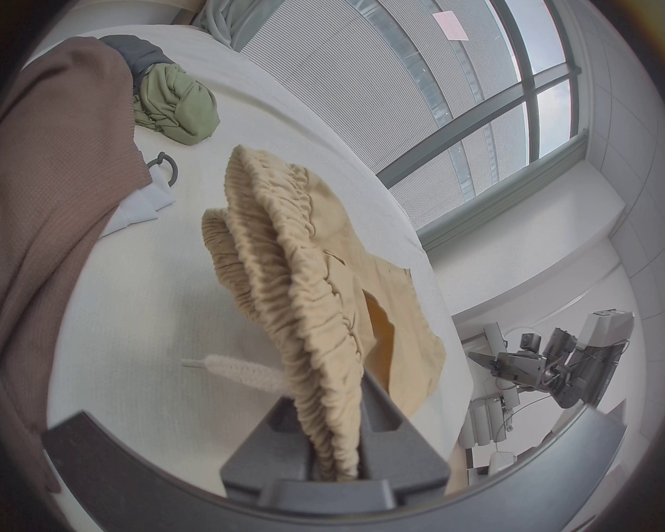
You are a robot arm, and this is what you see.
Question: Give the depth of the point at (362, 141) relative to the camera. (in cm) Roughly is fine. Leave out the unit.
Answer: 113

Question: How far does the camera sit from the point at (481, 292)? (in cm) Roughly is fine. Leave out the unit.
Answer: 155

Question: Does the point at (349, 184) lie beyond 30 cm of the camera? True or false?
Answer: true

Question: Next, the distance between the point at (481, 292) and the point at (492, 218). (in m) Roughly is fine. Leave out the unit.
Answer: 0.81

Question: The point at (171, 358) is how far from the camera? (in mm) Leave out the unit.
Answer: 75

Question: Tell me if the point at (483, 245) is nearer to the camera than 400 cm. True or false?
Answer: true

